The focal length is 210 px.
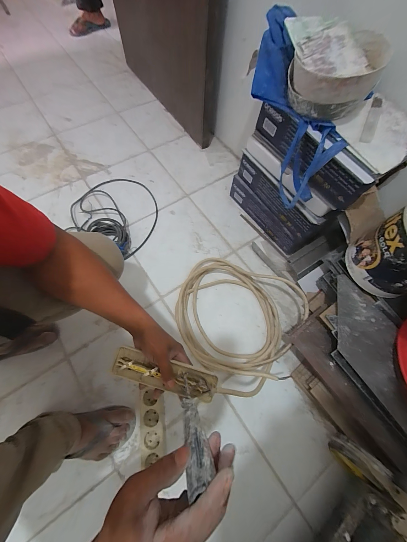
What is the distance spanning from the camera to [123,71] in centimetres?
123.1

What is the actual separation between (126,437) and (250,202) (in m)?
0.794

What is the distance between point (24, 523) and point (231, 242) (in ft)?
2.897

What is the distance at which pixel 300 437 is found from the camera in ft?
1.832

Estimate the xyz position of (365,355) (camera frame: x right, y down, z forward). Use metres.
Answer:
(0.379, 0.198, 0.496)

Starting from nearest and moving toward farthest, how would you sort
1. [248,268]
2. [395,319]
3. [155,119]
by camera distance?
[395,319]
[248,268]
[155,119]

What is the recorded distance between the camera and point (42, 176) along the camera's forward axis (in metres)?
0.864

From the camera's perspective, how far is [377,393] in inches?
18.64

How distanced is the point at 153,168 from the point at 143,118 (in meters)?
0.334

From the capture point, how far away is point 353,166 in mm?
443

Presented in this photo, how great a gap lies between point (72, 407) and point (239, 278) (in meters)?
0.576

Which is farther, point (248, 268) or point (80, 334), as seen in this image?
point (248, 268)

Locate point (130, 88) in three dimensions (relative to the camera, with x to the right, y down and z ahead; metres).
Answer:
(-0.399, -1.004, 1.169)

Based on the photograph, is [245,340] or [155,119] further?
[155,119]

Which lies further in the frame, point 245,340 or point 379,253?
point 245,340

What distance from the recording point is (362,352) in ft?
1.635

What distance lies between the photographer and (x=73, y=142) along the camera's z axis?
37.85 inches

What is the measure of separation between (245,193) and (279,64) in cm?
34.5

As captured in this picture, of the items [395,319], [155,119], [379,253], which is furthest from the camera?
[155,119]

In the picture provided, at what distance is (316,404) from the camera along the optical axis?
57.8 centimetres

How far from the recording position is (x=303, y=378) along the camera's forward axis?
594 mm

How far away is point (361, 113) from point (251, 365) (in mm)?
630

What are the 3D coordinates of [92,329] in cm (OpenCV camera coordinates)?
(-32.8, 17.4, 62.9)
